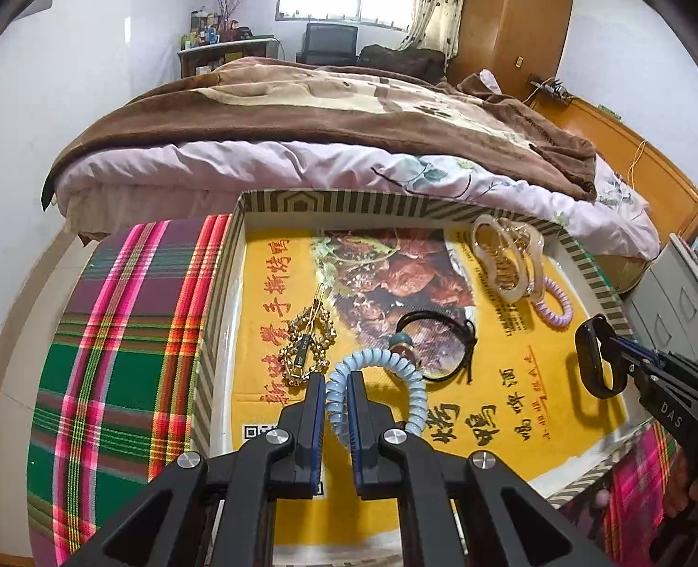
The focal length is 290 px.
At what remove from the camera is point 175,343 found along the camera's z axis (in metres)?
0.149

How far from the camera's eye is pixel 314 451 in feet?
0.219

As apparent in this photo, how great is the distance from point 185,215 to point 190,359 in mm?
422

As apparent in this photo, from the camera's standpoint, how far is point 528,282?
6.88 inches

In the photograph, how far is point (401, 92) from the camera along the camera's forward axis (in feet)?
3.266

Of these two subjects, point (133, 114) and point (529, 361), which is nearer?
point (529, 361)

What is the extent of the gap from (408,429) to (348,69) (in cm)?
177.5

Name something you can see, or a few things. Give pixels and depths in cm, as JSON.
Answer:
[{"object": "tray", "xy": [228, 277], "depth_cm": 16.3}]

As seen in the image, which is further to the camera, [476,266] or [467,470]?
[476,266]

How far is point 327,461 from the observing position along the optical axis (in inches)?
4.60

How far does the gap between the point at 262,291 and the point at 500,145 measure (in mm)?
888

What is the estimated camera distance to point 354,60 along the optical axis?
1.863 metres

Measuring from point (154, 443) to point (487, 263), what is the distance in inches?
10.29

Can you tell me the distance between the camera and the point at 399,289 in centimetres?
19.5

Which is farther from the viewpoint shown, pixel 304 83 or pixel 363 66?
pixel 363 66

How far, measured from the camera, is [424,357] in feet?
0.528

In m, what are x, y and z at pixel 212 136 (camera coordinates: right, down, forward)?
(-0.249, -0.278, 0.443)

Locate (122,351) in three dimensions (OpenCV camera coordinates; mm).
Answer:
(-142, 40, 137)
